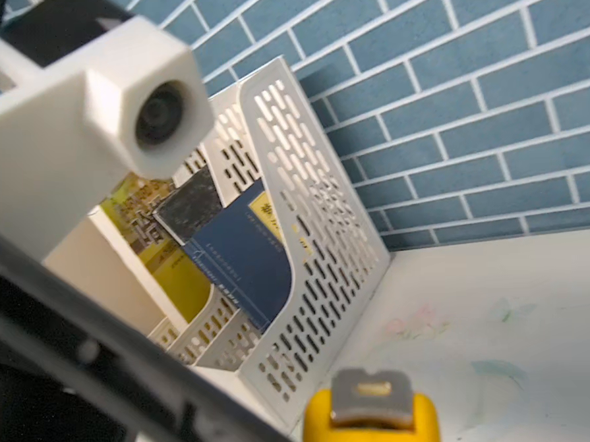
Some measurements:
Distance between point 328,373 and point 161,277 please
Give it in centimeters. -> 22.1 cm
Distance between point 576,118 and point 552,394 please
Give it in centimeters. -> 24.5 cm
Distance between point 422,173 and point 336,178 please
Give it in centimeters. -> 10.9 cm
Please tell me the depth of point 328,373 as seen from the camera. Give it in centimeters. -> 47.9 cm
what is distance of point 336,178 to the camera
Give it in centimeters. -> 52.7 cm
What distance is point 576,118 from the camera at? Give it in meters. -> 0.404 m
